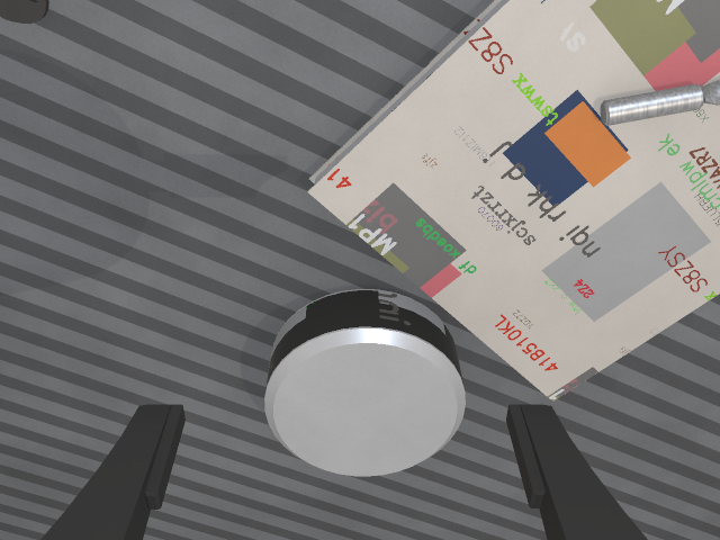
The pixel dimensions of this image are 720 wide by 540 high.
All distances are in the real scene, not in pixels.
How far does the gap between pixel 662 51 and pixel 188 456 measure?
280mm

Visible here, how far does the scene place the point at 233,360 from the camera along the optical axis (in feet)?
1.028

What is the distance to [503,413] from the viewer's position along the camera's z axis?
33.4cm

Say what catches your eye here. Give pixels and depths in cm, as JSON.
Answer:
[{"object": "can", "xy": [365, 384], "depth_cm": 27.6}, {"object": "book", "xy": [548, 180], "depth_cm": 25.2}]

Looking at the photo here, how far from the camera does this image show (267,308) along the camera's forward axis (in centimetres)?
29.8

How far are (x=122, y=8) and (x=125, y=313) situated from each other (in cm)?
12.9

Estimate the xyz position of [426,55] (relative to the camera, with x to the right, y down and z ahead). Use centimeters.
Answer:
(2.3, -7.5, 23.9)

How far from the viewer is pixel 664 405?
33.3cm

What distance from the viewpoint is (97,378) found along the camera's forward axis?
0.318 m

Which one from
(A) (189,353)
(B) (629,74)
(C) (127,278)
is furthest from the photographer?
(A) (189,353)

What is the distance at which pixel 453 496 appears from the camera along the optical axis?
0.368 m

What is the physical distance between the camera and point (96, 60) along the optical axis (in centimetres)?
23.8

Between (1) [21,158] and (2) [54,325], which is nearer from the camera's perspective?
(1) [21,158]

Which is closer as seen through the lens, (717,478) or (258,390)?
(258,390)

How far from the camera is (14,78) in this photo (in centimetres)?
24.1

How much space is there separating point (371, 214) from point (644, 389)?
6.62 inches

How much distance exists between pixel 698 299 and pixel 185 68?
0.223 m

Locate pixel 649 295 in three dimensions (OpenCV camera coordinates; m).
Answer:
(0.120, 0.010, 0.282)
